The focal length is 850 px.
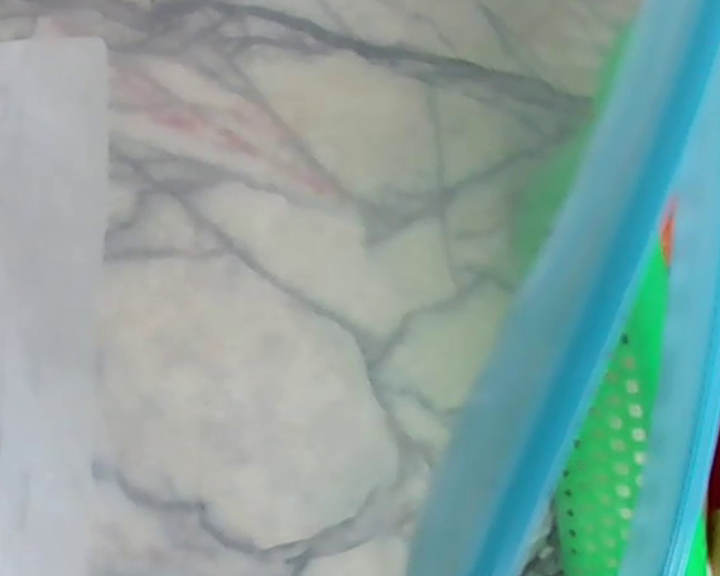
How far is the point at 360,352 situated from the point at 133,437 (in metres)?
0.08

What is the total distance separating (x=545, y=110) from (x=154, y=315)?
0.18 meters

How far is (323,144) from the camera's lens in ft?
0.94

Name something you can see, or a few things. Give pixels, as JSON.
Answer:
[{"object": "light blue zipper", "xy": [633, 269]}]

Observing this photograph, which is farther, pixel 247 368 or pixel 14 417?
pixel 247 368

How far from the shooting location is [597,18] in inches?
14.11

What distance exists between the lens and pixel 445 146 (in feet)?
1.01

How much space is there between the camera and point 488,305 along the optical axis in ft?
1.00

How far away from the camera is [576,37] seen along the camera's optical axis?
1.147ft

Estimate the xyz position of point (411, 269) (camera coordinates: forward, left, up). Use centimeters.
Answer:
(29.3, -1.8, 0.7)

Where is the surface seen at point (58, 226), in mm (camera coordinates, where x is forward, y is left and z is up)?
(240, 90, 20)

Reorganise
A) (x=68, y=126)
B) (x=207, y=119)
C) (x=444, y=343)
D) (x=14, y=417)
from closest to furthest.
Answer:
1. (x=14, y=417)
2. (x=68, y=126)
3. (x=207, y=119)
4. (x=444, y=343)

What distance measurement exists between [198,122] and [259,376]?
0.273 ft

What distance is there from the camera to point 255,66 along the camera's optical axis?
0.912ft

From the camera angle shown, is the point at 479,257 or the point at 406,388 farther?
the point at 479,257

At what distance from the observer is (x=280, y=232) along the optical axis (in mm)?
273

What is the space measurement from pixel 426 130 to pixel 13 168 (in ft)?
0.48

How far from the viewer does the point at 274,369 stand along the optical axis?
10.41 inches
